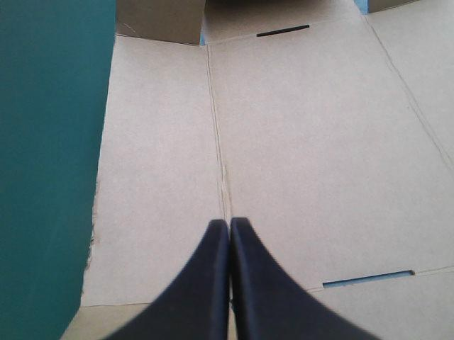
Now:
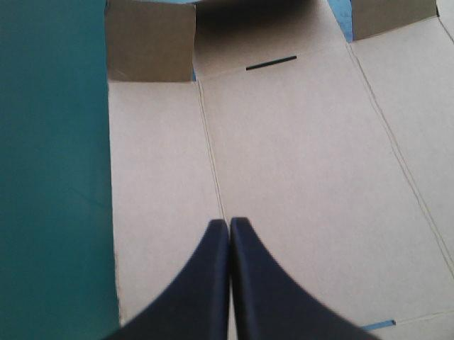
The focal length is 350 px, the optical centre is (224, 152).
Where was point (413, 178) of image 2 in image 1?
[433, 132]
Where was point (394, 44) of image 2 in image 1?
[410, 16]
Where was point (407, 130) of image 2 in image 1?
[426, 88]
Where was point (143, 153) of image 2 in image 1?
[144, 103]
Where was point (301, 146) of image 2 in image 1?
[310, 100]
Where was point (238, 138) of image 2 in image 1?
[244, 93]
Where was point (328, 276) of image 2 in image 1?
[335, 224]
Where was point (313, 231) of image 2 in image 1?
[320, 179]
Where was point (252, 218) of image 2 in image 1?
[253, 165]
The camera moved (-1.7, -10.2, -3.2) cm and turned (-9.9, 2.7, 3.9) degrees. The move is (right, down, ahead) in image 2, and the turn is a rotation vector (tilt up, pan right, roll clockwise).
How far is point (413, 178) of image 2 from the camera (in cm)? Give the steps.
Same point in image 1: (433, 132)
Lens distortion: small
With the camera's turn undone = (433, 132) rotated by (9.9, -2.7, -3.9) degrees = (413, 58)
Shift in y = 58 - 178 = -120 px
Pixels from centre = 58 - 152 = -94 px
Depth = (focal length * move down - pixels from centre * move ahead) / shift = (350 * (-10.2) - (-94) * (-3.2)) / (-120) = (-3570 - 300.8) / (-120) = -3870.8 / (-120) = 32.3 cm
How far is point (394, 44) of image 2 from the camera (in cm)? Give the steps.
Same point in image 1: (410, 16)
Lens distortion: small
With the camera's turn undone = (410, 16) rotated by (9.9, -2.7, -3.9) degrees = (393, -68)
Shift in y = -68 - 44 = -112 px
Pixels from centre = -68 - 152 = -220 px
Depth = (focal length * move down - pixels from centre * move ahead) / shift = (350 * (-10.2) - (-220) * (-3.2)) / (-112) = (-3570 - 704) / (-112) = -4274 / (-112) = 38.2 cm
